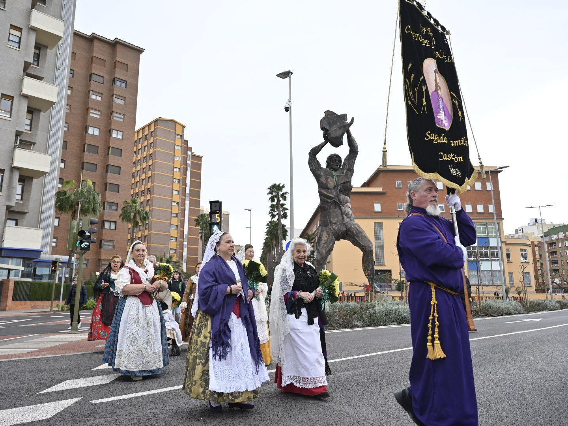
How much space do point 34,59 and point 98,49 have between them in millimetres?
28525

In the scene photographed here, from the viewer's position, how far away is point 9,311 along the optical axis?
1085 inches

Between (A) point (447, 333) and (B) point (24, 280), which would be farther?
(B) point (24, 280)

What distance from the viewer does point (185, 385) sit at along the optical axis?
4.65 m

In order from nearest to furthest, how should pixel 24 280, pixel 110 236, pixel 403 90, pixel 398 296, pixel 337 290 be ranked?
pixel 403 90 → pixel 337 290 → pixel 24 280 → pixel 398 296 → pixel 110 236

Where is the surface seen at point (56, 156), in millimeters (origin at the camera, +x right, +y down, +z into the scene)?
(-20855, -5214, 38645)

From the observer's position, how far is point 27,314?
81.5 feet

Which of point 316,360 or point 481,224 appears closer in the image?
point 316,360

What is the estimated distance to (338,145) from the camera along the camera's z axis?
15.5 m

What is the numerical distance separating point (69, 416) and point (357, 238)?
41.1ft

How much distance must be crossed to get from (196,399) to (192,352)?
2.15ft

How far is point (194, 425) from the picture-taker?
4.06 meters

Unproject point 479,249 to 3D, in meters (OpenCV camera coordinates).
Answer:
(29.39, 5.43, 64.17)

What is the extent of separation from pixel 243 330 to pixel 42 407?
2.35 m

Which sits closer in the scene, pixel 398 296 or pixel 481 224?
pixel 398 296

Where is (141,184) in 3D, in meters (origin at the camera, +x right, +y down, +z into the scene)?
(-26.45, -5.37, 78.46)

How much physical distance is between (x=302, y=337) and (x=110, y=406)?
236 cm

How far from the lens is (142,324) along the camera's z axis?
6301 millimetres

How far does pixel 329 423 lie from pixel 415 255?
1.92 m

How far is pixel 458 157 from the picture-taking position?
4764mm

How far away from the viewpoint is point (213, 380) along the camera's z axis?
4.48m

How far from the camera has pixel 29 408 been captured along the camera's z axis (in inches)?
182

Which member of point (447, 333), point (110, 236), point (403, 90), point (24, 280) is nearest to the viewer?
point (447, 333)
